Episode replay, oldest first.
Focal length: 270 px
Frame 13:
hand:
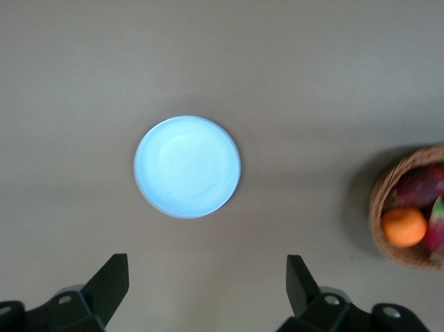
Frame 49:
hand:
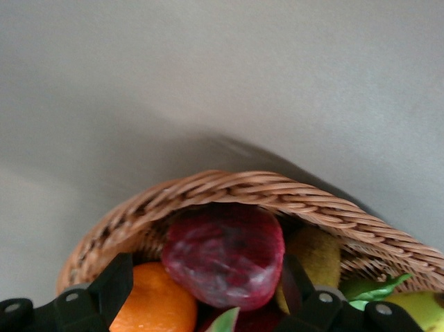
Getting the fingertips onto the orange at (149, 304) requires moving 42 mm left, 35 mm down and 20 mm forward.
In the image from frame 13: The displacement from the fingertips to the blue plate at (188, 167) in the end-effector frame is 62 mm left, 33 mm up and 376 mm forward.
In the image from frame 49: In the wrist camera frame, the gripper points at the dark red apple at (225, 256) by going up.
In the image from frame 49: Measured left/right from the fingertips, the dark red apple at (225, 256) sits 11 mm right.
